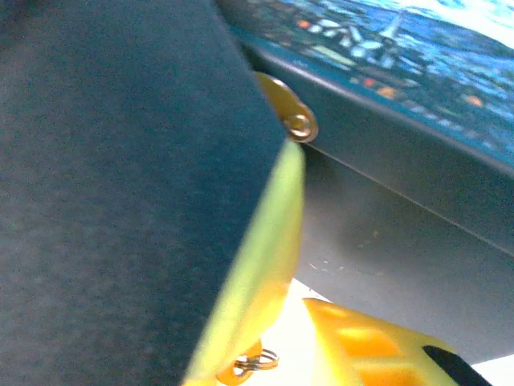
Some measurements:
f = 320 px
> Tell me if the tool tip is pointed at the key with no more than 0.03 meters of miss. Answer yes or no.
No
